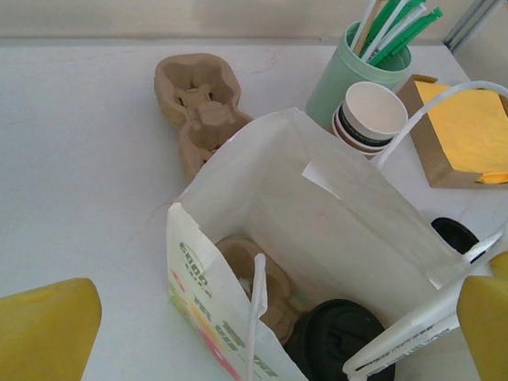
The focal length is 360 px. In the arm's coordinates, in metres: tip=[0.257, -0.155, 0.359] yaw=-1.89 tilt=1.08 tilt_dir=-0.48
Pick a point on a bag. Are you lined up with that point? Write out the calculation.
Bag: at (285, 185)
Where the gripper would land if lowered vertically: (185, 380)
Error right in the picture ≈ 0.054 m
Error up in the picture ≈ 0.138 m
Picture right, in the arm's axes = (cos(yaw), sin(yaw)) = (cos(-1.89), sin(-1.89)) = (-0.314, -0.949)
Picture up, in the arm's axes = (-sin(yaw), cos(yaw)) = (0.949, -0.314)
Move = error right × picture right + error up × picture up = 0.054 × (-0.314, -0.949) + 0.138 × (0.949, -0.314) = (0.114, -0.095) m
Target = tip + move = (0.257, -0.155) + (0.114, -0.095) = (0.371, -0.250) m
Length of the move = √(0.114² + (-0.095)²) = 0.148 m
Lined up (within 0.02 m)? 0.148 ≥ 0.02, so no
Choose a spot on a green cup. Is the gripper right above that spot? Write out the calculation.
Green cup: at (346, 69)
Where the gripper would land if lowered vertically: (185, 380)
Error right in the picture ≈ 0.159 m
Error up in the picture ≈ 0.363 m
Picture right, in the arm's axes = (cos(yaw), sin(yaw)) = (cos(-1.89), sin(-1.89)) = (-0.314, -0.949)
Picture up, in the arm's axes = (-sin(yaw), cos(yaw)) = (0.949, -0.314)
Move = error right × picture right + error up × picture up = 0.159 × (-0.314, -0.949) + 0.363 × (0.949, -0.314) = (0.295, -0.265) m
Target = tip + move = (0.257, -0.155) + (0.295, -0.265) = (0.552, -0.420) m
Length of the move = √(0.295² + (-0.265)²) = 0.397 m
Lined up (within 0.02 m)? 0.397 ≥ 0.02, so no
